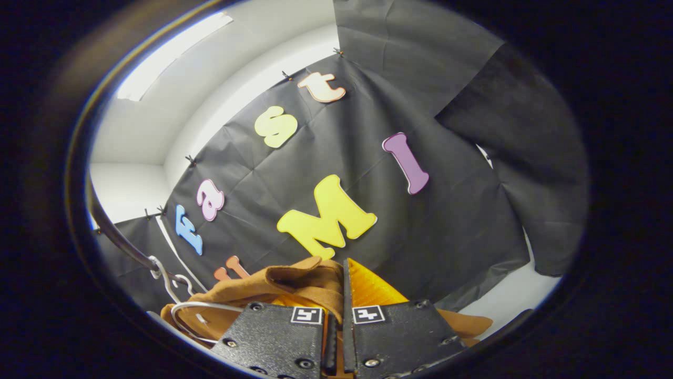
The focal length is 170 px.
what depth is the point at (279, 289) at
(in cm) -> 8.8 cm.
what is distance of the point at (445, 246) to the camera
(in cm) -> 69.4 cm.
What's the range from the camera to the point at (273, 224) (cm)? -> 69.0 cm.
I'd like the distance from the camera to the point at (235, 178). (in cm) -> 72.8 cm.
